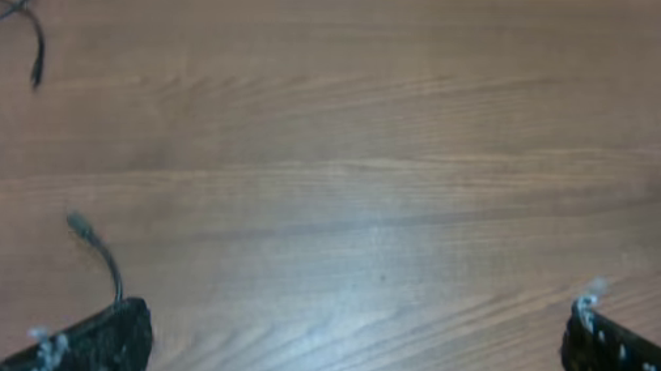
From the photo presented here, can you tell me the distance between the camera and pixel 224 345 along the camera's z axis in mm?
368

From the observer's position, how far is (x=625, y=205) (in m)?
0.484

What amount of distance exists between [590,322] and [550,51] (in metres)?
0.620

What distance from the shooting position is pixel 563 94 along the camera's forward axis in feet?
1.826

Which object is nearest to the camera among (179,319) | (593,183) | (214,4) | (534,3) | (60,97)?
(179,319)

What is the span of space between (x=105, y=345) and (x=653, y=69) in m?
0.778

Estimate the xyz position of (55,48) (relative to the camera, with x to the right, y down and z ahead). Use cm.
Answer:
(-30.3, -15.2, 48.6)

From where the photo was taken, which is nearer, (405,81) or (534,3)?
(405,81)

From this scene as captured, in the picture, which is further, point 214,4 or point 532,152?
point 214,4

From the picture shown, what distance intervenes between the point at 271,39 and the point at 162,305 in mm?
333

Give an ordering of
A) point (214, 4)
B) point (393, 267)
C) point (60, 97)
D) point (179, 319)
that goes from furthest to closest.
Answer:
point (214, 4)
point (60, 97)
point (393, 267)
point (179, 319)

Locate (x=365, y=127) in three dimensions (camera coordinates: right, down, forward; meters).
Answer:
(0.042, -0.067, 0.490)

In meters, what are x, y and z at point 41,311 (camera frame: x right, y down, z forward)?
(-0.234, 0.103, 0.364)

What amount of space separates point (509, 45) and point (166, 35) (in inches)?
18.06

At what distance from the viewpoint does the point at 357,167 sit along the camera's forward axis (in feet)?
1.519

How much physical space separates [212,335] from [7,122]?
0.298 m

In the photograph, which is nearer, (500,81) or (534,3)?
(500,81)

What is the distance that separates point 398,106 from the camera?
50.9 centimetres

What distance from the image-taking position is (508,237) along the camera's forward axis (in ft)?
1.464

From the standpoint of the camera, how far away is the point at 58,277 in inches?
14.87

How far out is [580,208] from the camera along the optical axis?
1.556 ft

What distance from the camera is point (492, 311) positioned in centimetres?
40.7

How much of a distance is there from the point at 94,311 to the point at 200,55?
0.975 ft
